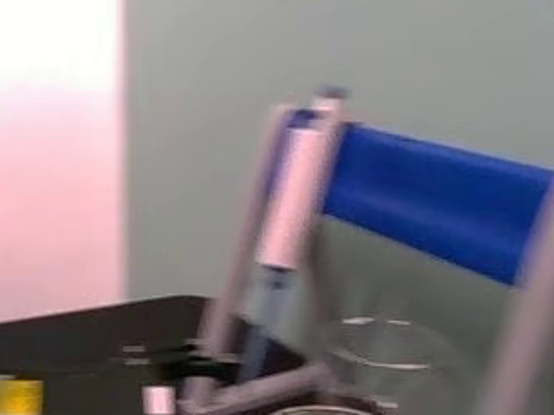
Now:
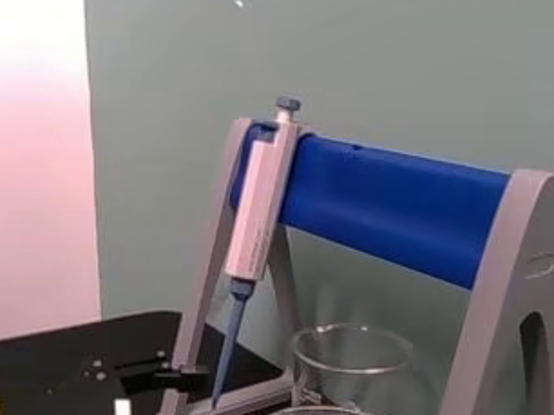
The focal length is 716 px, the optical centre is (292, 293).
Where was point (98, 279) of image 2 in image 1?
[124, 262]
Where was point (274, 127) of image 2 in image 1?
[318, 115]
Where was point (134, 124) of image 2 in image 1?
[166, 107]
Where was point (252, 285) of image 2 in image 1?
[284, 274]
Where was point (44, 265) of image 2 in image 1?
[69, 245]
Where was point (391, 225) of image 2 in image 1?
[437, 220]
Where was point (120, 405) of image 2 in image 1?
[153, 391]
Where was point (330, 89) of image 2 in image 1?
[372, 79]
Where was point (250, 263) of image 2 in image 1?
[285, 252]
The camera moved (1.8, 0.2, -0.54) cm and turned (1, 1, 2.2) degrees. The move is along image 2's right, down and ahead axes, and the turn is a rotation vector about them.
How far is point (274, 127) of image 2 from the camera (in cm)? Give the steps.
Same point in image 1: (318, 115)
Lens distortion: small
Without the rotation = (318, 115) rotated by (-1, -1, -2.2) degrees = (299, 128)
Disparity in x = 299 - 274 = 25 px
Pixels from centre = 299 - 292 = 7 px
Depth = (focal length × move right - pixels from centre × move ahead) / disparity = (716 × 1.8 - 7 × (-0.54)) / 25 = (1288.8 - (-3.78)) / 25 = 1292.58 / 25 = 51.7 cm
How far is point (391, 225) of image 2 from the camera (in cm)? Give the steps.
Same point in image 1: (437, 220)
Lens distortion: small
Without the rotation = (437, 220) rotated by (-1, -1, -2.2) degrees = (421, 228)
Disparity in x = 421 - 391 = 30 px
Pixels from centre = 421 - 292 = 129 px
Depth = (focal length × move right - pixels from centre × move ahead) / disparity = (716 × 1.8 - 129 × (-0.54)) / 30 = (1288.8 - (-69.66)) / 30 = 1358.46 / 30 = 45.3 cm
